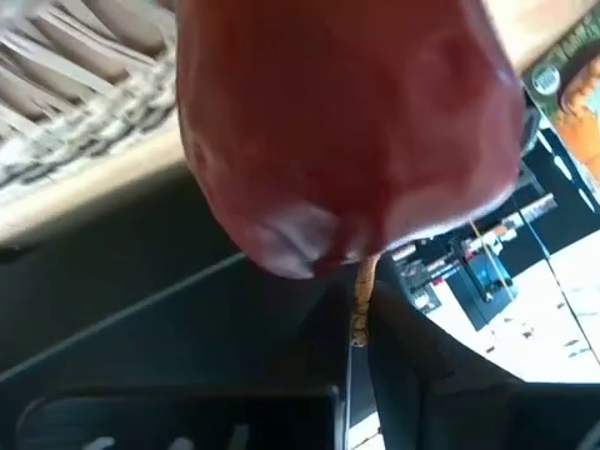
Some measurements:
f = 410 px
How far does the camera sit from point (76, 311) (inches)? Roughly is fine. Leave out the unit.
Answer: 7
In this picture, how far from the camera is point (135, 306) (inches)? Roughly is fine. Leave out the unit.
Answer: 7
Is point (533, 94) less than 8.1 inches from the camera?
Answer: no
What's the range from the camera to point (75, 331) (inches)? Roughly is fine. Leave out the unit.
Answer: 7
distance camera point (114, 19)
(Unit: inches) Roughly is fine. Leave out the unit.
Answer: 5
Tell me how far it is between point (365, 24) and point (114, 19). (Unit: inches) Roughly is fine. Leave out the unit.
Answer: 4
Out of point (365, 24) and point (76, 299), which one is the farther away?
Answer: point (76, 299)
